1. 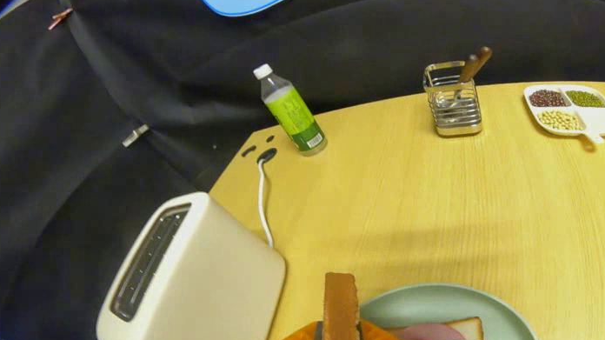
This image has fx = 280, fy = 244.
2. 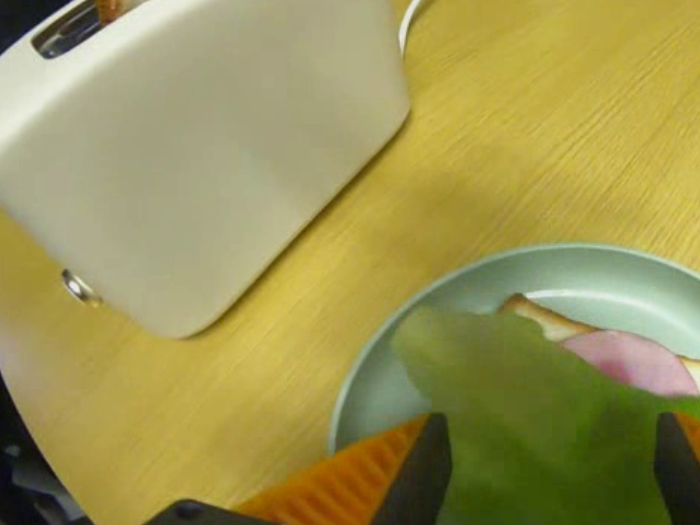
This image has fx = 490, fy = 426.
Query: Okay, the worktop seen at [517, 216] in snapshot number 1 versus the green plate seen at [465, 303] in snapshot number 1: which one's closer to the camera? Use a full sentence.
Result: Between the worktop seen at [517, 216] in snapshot number 1 and the green plate seen at [465, 303] in snapshot number 1, the lens is nearest to the green plate.
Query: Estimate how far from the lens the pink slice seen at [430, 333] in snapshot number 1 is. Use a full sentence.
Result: The pink slice seen at [430, 333] in snapshot number 1 appears at a camera distance of 17.0 centimeters.
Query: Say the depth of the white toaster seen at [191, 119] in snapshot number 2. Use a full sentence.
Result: The camera depth at the white toaster seen at [191, 119] in snapshot number 2 is 19.3 centimeters.
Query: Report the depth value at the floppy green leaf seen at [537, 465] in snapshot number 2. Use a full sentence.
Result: The depth of the floppy green leaf seen at [537, 465] in snapshot number 2 is 14.6 centimeters.
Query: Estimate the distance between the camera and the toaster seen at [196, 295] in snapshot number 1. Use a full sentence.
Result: Measured from the camera, the toaster seen at [196, 295] in snapshot number 1 is 22.3 centimeters away.
